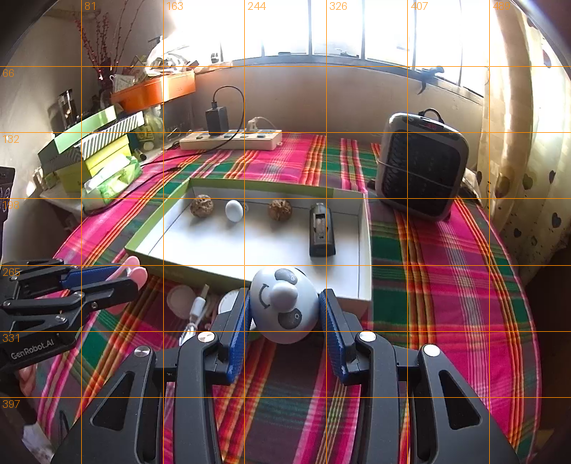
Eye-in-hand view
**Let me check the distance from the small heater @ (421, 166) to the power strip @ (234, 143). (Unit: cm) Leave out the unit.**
38

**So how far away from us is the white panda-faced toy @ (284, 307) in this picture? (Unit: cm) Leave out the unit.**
10

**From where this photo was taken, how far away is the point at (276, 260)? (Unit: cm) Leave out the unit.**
22

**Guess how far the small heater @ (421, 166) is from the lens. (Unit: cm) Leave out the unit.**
22

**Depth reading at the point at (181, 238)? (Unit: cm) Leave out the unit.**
25

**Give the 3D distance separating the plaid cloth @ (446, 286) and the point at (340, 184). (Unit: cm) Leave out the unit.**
21

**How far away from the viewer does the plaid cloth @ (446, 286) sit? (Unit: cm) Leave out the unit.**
19

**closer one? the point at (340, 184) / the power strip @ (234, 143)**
point at (340, 184)

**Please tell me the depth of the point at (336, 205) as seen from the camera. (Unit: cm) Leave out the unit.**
26

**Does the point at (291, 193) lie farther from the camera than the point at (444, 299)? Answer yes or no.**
Yes.

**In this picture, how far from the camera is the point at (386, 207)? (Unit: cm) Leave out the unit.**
28

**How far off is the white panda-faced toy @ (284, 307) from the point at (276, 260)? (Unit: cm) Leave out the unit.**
12

